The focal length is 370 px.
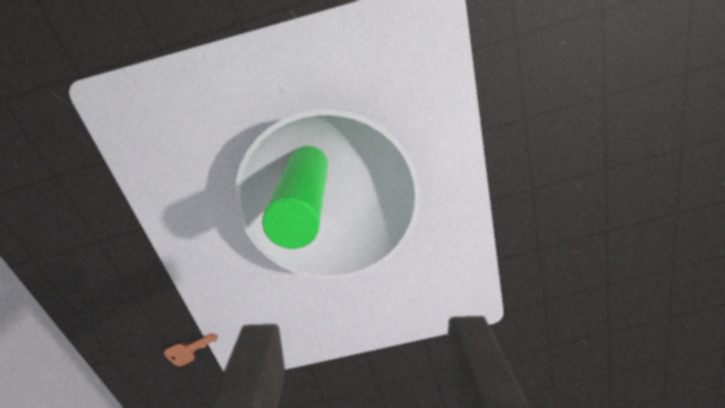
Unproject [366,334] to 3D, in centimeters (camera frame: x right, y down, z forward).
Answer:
(0.3, 10.9, 30.9)

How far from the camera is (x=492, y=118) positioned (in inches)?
9.47

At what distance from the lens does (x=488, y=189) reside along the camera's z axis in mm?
261

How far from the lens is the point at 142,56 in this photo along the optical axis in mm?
218

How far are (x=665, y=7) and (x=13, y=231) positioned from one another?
444 mm

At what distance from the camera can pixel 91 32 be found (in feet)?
0.695

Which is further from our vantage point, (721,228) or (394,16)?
(721,228)

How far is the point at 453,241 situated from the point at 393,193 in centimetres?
6.7

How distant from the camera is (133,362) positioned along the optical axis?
31.2cm

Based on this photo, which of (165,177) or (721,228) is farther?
(721,228)

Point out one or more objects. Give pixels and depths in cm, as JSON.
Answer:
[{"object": "bowl", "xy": [354, 195], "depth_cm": 25.4}, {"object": "cylinder", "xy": [297, 200], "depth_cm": 15.8}, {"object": "key", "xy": [186, 350], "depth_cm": 30.4}]

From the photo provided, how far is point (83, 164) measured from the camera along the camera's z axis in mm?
243

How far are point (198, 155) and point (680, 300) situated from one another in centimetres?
39.1

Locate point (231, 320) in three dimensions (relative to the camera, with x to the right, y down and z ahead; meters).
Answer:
(-0.105, 0.093, 0.298)

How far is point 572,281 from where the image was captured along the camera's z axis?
0.970ft

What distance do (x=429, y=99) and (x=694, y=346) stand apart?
33.0 centimetres

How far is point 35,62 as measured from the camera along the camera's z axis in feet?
0.712

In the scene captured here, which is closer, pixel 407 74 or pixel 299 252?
pixel 407 74
